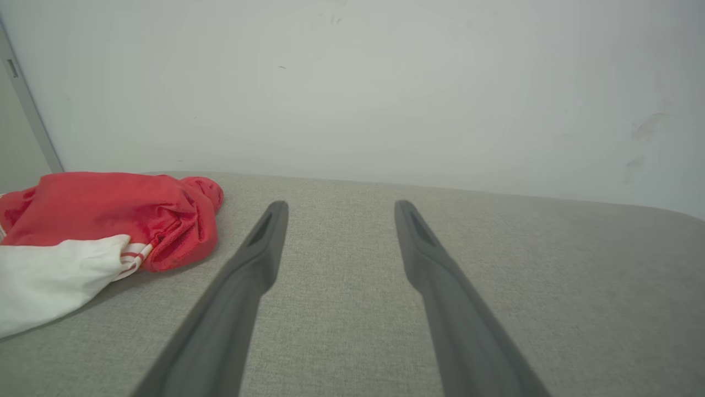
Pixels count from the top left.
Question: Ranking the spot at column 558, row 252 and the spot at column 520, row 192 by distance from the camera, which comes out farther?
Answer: The spot at column 520, row 192

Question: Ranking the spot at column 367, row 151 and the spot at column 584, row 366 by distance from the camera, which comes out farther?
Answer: The spot at column 367, row 151

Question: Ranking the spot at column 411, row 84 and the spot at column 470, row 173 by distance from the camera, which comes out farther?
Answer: The spot at column 470, row 173

